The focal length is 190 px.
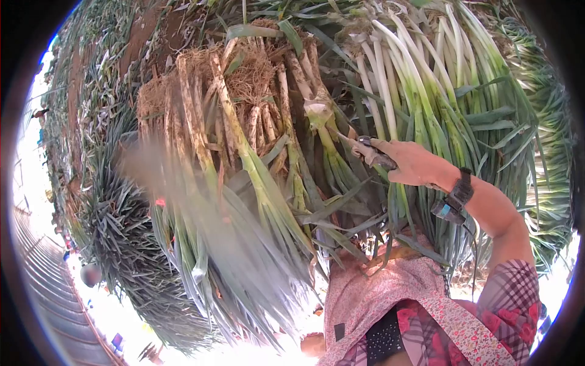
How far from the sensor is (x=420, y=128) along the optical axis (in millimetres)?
383

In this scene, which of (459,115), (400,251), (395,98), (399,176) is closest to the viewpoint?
(399,176)

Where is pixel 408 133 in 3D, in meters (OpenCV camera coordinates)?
(0.293, -0.146, 0.426)

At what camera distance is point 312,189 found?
0.49 metres

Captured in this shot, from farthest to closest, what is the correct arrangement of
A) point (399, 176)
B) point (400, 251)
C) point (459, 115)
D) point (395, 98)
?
point (400, 251)
point (395, 98)
point (459, 115)
point (399, 176)

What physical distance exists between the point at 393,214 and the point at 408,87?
355 millimetres

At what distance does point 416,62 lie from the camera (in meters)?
0.36

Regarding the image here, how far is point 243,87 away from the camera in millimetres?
373

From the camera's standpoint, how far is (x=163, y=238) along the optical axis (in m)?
0.54

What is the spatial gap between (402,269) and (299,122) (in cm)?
55.2

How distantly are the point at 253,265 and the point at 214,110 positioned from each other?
1.267 ft

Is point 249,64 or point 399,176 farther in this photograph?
point 249,64

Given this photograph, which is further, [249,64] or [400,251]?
[400,251]

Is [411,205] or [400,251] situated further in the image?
[400,251]

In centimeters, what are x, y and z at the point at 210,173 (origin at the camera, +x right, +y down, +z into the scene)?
(-19.3, -3.2, 37.5)

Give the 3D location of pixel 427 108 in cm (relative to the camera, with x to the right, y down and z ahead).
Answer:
(31.3, -19.6, 35.2)

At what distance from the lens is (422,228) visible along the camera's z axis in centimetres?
49.1

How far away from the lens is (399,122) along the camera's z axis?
0.47m

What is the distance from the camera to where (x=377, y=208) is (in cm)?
57.3

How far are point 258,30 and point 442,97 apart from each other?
0.49 metres

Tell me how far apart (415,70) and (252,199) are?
1.703ft

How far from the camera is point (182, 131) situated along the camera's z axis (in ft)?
1.24

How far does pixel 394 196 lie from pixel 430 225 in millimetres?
150
